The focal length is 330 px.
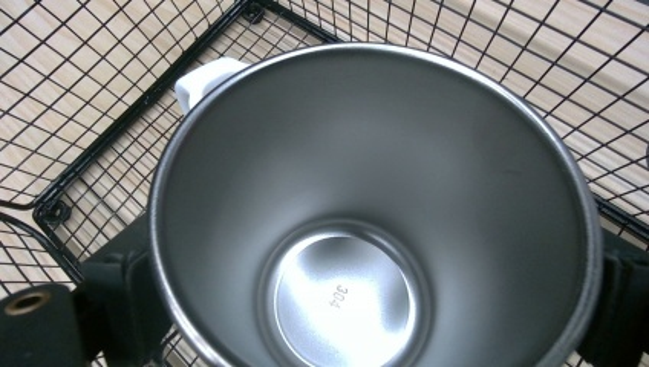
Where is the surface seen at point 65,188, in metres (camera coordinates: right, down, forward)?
(-0.150, 0.003, 0.192)

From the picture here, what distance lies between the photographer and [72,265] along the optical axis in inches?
7.06

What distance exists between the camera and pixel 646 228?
0.158m

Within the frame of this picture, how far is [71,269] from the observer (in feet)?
0.584

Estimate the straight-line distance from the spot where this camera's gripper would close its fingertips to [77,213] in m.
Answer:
0.170

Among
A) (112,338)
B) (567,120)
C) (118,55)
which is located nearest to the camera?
(112,338)

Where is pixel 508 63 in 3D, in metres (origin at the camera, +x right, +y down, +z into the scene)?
(0.106, -0.068, 0.189)

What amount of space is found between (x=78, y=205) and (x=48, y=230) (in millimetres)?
20

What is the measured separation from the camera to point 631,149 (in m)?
0.170

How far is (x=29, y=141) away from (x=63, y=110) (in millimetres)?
27

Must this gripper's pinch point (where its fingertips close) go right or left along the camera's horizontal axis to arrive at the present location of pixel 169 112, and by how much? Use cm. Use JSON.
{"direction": "left", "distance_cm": 10.3}

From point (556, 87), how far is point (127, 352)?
0.725 ft

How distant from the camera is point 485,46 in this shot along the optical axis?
0.631 ft

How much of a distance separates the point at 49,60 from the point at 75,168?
9.0 cm

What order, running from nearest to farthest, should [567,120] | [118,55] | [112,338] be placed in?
[112,338]
[567,120]
[118,55]

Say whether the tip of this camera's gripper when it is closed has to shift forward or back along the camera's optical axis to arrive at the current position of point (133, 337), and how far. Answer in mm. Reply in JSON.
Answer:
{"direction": "back", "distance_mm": 51}

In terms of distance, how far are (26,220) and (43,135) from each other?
5.5 cm

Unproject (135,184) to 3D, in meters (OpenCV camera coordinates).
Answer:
(-0.109, 0.001, 0.192)

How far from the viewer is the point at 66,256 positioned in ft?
0.595

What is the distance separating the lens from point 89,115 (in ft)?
0.672

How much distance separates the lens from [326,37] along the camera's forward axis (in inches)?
7.99

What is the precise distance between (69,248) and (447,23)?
10.04 inches

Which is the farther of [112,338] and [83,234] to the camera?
[83,234]

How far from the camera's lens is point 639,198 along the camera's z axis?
163 millimetres

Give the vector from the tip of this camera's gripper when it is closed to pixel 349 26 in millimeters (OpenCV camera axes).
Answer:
(7, -100, 86)

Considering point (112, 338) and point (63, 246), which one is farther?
point (63, 246)
